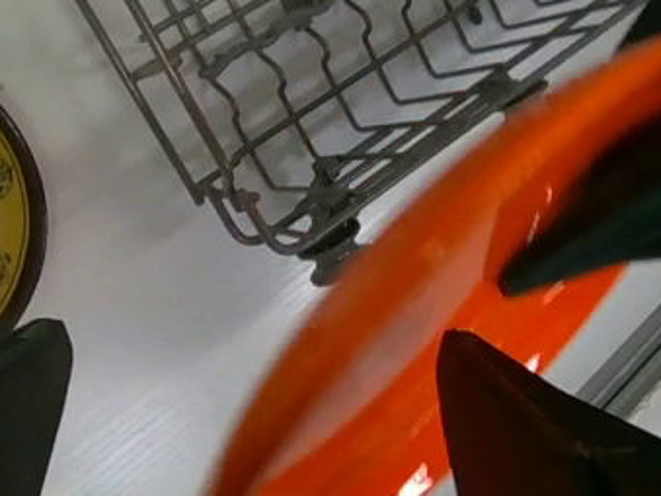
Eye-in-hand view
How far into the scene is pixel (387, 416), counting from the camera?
around 18.4 centimeters
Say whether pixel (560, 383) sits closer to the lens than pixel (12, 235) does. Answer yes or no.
no
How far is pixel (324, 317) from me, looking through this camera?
around 14.2 centimeters
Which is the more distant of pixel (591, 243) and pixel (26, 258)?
pixel (26, 258)
